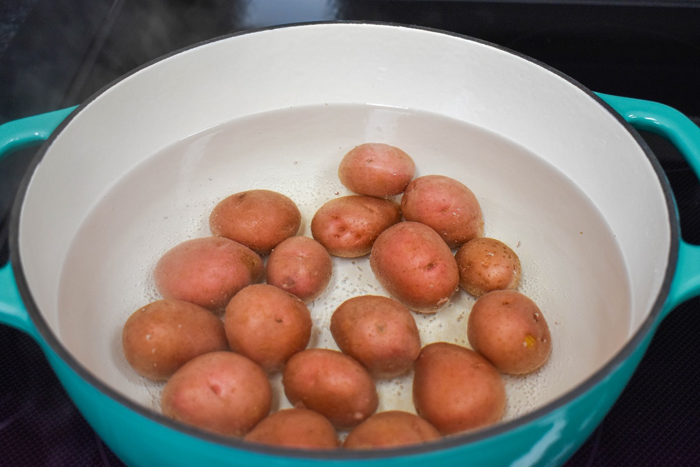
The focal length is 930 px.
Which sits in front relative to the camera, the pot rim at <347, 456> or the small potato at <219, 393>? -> The pot rim is closest.
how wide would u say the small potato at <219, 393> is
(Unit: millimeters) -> Looks like 47 mm.
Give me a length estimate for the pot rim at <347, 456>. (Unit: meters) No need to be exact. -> I make the pot rim at <347, 456> about 0.25 m.
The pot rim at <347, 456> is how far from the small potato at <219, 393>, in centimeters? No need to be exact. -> I get 9 cm.
